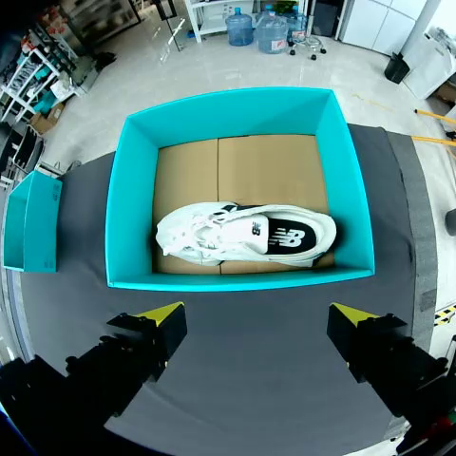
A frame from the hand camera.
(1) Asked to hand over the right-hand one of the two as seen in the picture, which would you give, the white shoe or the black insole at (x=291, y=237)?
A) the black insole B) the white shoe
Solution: A
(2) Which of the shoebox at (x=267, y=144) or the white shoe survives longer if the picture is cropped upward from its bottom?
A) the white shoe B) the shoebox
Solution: B
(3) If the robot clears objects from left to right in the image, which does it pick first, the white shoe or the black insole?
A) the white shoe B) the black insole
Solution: A
